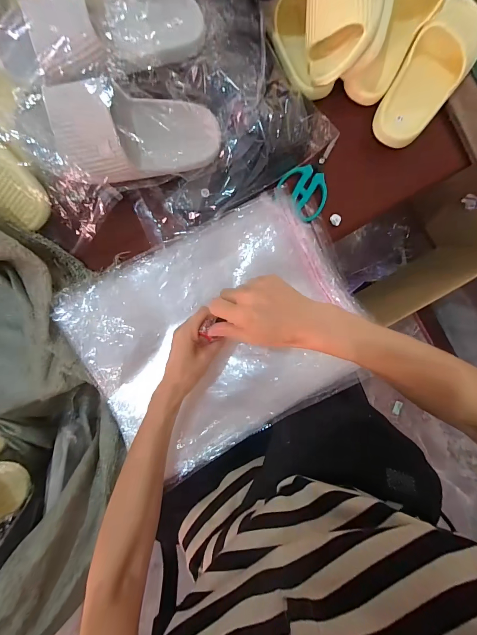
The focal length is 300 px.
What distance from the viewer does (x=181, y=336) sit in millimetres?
403

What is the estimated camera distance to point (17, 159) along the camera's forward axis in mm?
398

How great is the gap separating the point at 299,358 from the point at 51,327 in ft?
1.215

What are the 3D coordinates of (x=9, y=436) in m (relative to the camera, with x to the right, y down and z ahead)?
(-0.398, 0.206, 0.517)

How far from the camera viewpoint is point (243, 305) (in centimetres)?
33.1

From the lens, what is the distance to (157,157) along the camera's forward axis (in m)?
0.423

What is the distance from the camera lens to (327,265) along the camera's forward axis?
0.507 metres

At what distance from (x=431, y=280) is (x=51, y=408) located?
0.841 m

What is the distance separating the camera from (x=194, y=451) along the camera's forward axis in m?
0.418

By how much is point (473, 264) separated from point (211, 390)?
2.051 feet

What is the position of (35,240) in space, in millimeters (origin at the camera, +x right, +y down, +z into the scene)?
(-290, -110, 426)

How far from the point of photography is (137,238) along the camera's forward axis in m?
0.490

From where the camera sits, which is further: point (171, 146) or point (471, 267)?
point (471, 267)

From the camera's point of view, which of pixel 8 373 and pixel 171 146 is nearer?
pixel 171 146

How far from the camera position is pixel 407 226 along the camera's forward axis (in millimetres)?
833

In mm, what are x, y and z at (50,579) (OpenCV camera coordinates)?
(-260, 363, 412)

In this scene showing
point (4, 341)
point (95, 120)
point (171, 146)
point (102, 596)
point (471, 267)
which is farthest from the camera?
point (471, 267)

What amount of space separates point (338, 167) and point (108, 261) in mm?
420

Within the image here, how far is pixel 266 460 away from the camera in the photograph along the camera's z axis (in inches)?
16.27

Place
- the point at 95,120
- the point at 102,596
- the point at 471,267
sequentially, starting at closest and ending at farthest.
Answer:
the point at 102,596
the point at 95,120
the point at 471,267

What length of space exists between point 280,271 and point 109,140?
0.299 meters

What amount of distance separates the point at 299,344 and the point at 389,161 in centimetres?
41.4

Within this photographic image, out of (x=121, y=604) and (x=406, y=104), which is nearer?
(x=121, y=604)
